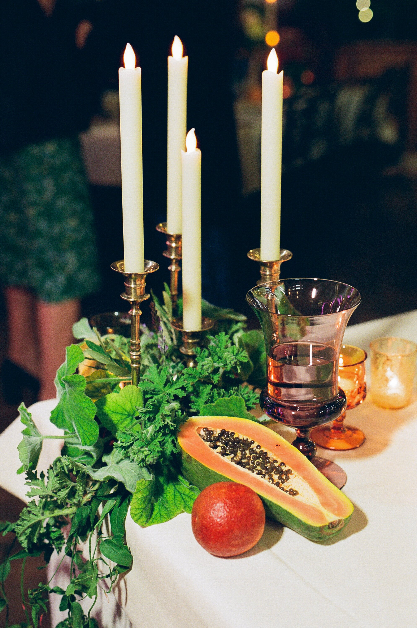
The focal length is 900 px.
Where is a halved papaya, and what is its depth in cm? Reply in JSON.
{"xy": [263, 473], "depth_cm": 91.2}
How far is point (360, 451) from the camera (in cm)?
104.5
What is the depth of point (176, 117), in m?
1.071
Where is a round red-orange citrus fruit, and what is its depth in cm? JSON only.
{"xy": [227, 519], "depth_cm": 83.8}
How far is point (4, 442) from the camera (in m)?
1.211
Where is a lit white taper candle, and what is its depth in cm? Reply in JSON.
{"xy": [132, 162], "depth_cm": 91.7}
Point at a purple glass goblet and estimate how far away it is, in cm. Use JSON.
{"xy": [303, 354], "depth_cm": 96.4}
